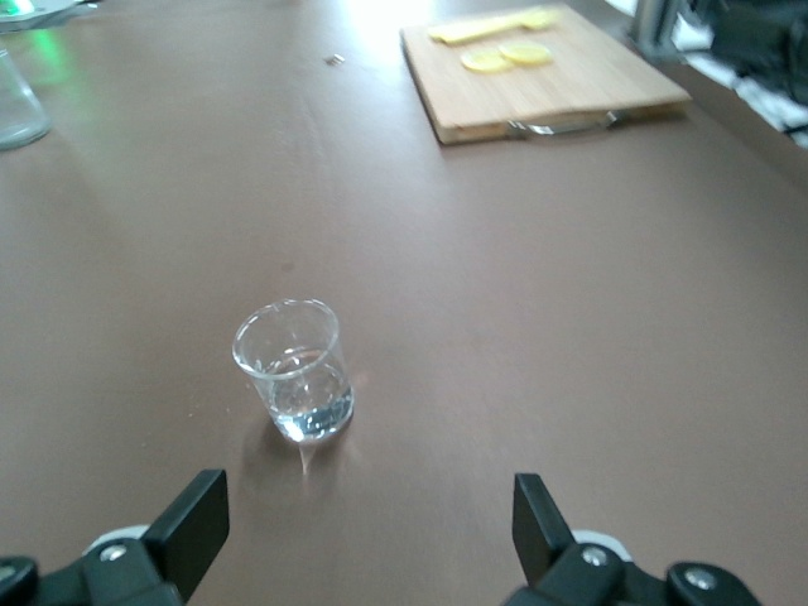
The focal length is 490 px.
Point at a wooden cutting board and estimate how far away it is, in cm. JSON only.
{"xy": [596, 76], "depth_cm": 50.1}
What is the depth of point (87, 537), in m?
0.222
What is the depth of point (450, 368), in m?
0.275
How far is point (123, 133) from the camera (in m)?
0.537
